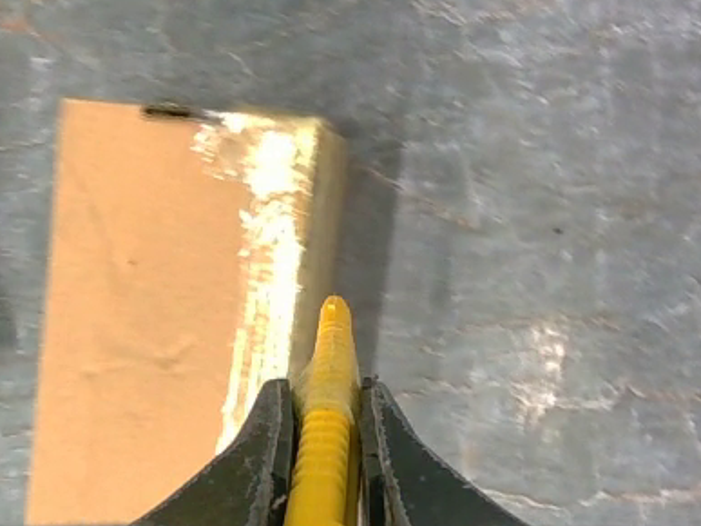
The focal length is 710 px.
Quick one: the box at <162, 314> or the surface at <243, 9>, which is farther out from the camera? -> the surface at <243, 9>
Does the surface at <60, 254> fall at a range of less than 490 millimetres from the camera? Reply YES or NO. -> YES
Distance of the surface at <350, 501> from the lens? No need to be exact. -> roughly 99 millimetres
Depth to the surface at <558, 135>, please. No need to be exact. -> roughly 266 millimetres
